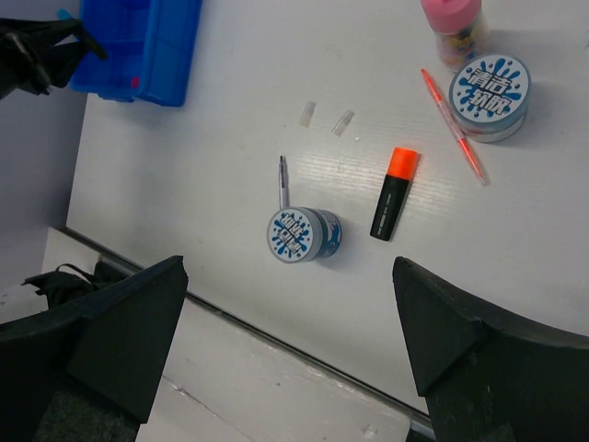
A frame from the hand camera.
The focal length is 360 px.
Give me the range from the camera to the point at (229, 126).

about 0.541 m

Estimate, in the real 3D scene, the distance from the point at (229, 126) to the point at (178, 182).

about 0.135 m

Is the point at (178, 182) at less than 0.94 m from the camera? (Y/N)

Y

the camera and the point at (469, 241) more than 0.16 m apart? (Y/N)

Y

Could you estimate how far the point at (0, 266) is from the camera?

about 0.725 m

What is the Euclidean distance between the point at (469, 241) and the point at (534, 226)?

about 0.060 m

